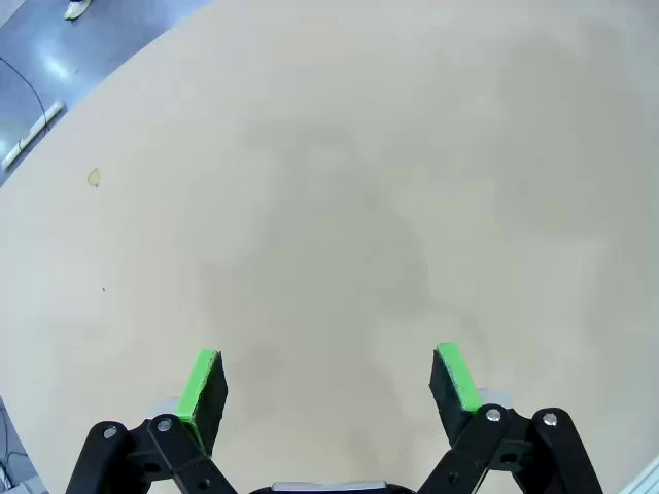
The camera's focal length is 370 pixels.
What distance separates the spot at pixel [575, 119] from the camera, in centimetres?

24.6 centimetres

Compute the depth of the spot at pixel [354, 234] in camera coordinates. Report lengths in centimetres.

25.6 centimetres

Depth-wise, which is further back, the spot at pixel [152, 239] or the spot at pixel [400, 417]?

the spot at pixel [152, 239]

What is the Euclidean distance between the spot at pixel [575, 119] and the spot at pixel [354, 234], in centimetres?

20.8 centimetres

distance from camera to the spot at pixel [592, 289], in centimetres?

23.0 centimetres

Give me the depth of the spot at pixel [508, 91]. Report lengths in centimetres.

25.5 centimetres

